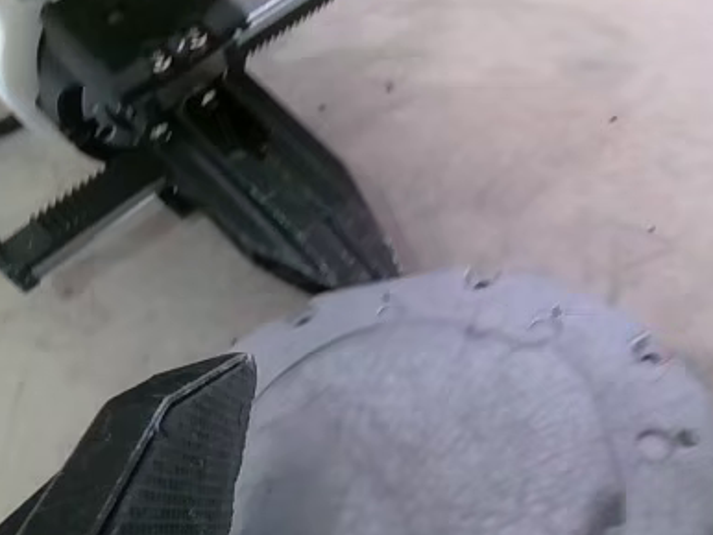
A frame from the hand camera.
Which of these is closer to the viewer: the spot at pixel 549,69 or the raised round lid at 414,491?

the raised round lid at 414,491

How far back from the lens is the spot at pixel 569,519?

about 0.090 meters

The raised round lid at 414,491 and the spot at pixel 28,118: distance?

about 0.139 meters

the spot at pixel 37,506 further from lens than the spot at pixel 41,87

nope

